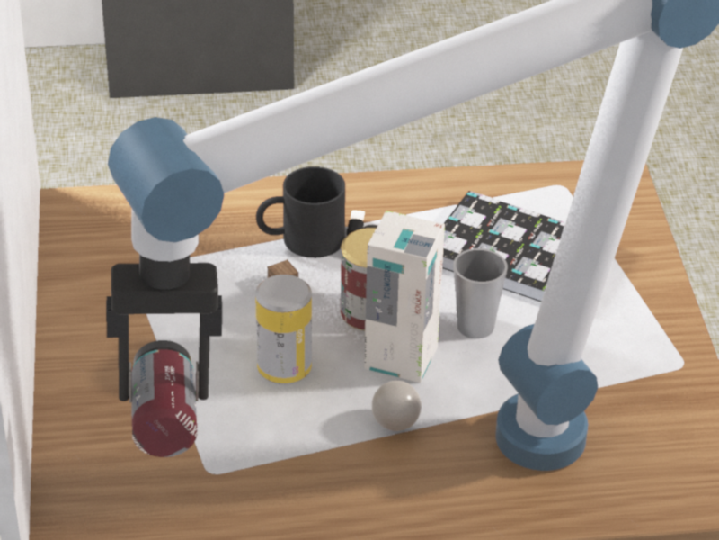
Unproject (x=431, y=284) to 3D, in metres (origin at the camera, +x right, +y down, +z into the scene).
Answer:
(0.084, 0.017, 2.216)

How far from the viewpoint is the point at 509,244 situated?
8.054 ft

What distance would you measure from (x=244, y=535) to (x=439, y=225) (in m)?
0.42

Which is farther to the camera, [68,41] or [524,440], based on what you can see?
[68,41]

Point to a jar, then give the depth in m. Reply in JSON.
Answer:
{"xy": [164, 400], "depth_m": 1.844}

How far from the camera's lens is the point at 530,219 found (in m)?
2.50

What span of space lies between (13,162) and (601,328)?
2.444 feet

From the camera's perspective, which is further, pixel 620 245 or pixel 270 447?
pixel 620 245

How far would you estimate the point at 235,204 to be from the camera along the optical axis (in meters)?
2.54

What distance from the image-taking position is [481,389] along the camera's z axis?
227.7cm

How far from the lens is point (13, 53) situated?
2.25 meters

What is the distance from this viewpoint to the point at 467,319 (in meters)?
2.33

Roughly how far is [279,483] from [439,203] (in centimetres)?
55.1

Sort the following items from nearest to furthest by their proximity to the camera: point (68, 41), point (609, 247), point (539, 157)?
point (609, 247), point (539, 157), point (68, 41)

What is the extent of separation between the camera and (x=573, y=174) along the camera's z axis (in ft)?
8.55

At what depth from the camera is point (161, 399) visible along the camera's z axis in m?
1.84

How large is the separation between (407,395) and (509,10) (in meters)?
2.58

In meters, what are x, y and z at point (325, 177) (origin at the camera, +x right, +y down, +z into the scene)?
(-0.044, -0.119, 2.468)

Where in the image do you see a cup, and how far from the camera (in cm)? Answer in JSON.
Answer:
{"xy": [478, 291], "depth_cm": 228.5}
